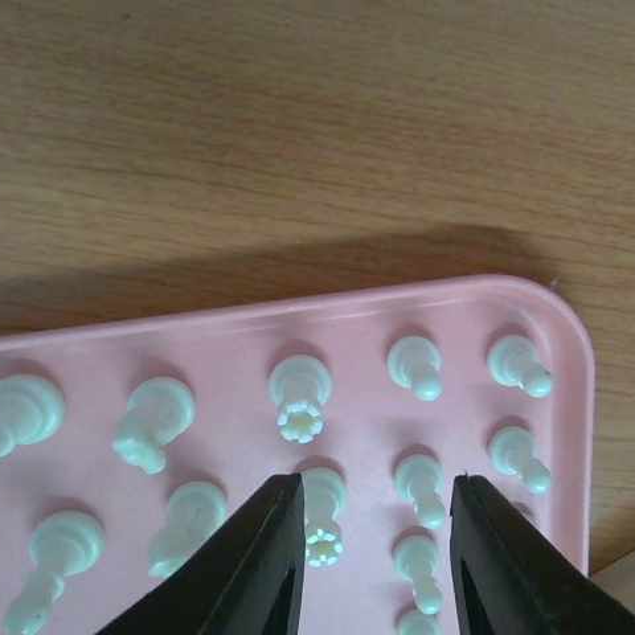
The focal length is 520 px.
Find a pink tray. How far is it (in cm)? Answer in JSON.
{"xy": [224, 351], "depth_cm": 14.7}
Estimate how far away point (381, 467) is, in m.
0.17
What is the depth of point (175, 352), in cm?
14.4
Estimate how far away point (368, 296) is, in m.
0.14
